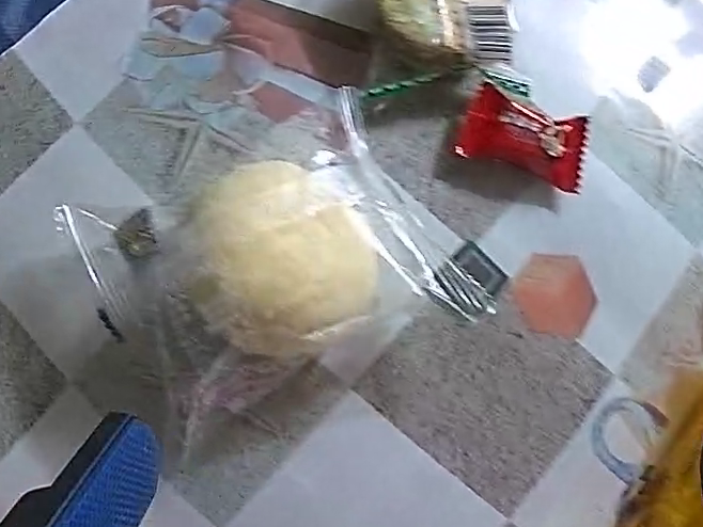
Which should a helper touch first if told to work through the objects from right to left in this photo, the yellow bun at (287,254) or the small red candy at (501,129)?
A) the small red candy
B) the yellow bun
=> A
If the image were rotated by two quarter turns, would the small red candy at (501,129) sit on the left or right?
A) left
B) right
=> A
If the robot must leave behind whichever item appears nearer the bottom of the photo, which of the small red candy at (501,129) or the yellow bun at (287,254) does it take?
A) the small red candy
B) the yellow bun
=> A
